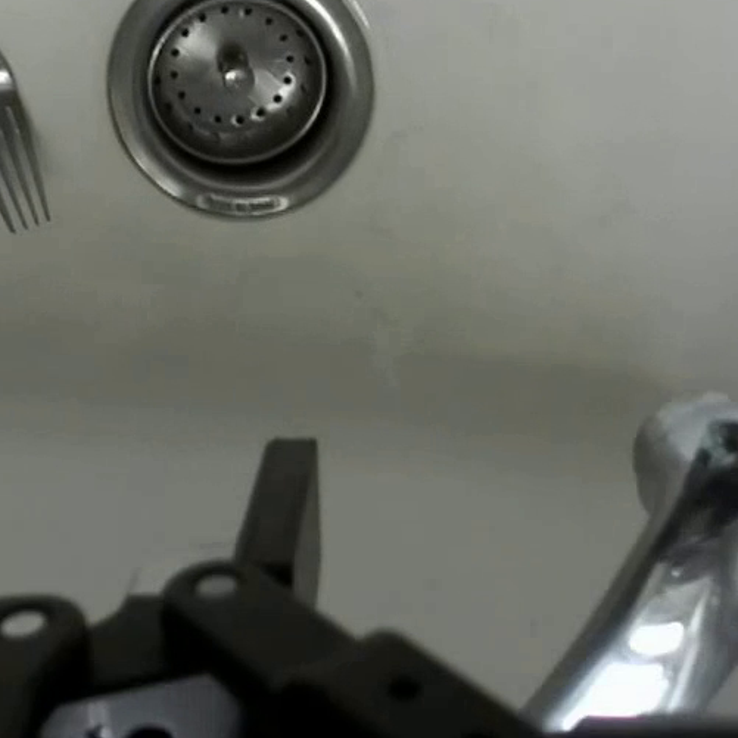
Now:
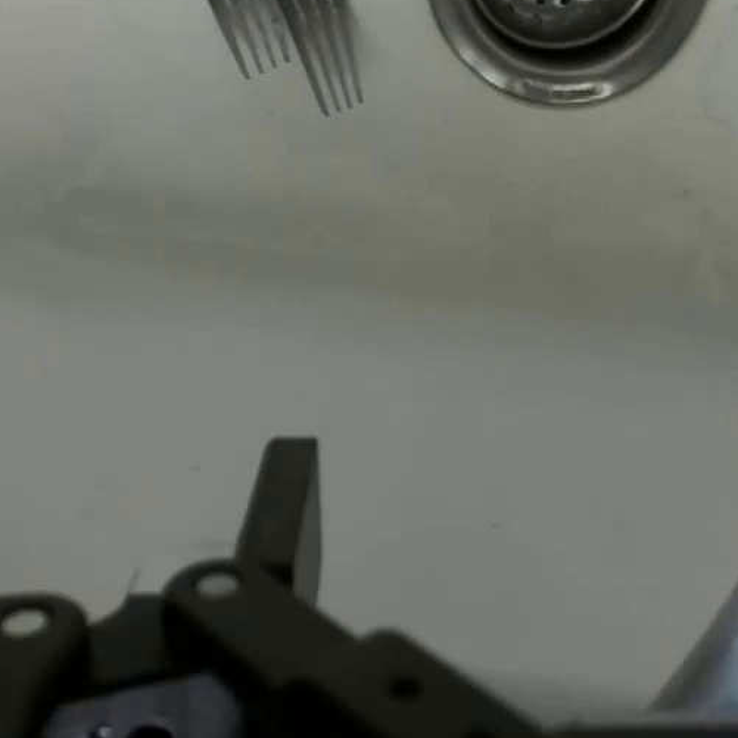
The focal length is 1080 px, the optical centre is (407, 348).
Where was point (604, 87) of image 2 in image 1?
[281, 201]
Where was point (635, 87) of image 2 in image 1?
[309, 201]
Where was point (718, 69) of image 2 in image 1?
[381, 185]
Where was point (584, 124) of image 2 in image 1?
[264, 234]
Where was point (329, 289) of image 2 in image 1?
[23, 399]
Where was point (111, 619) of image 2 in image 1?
on the gripper
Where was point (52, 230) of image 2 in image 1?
out of view
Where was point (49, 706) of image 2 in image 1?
on the gripper
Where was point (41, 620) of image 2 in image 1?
on the gripper
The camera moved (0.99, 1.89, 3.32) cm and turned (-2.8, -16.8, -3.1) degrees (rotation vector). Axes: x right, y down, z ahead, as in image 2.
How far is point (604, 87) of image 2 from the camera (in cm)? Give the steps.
In image 1: (281, 201)
Lens distortion: small
Corrected for the turn = (281, 201) rotated by (2.8, 16.8, 3.1) degrees = (610, 147)
Disparity in y = 147 − 87 = 60 px
Pixels from centre = 147 − 348 = -201 px
Depth = (focal length × move down − pixels from centre × move ahead) / disparity = (1080 × 1.89 − (-201) × 3.32) / 60 = (2041.2 − (-667.32)) / 60 = 2708.52 / 60 = 45.1 cm
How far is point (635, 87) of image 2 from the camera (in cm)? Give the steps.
In image 1: (309, 201)
Lens distortion: small
Corrected for the turn = (309, 201) rotated by (2.8, 16.8, 3.1) degrees = (639, 147)
Disparity in y = 147 − 87 = 60 px
Pixels from centre = 147 − 348 = -201 px
Depth = (focal length × move down − pixels from centre × move ahead) / disparity = (1080 × 1.89 − (-201) × 3.32) / 60 = (2041.2 − (-667.32)) / 60 = 2708.52 / 60 = 45.1 cm
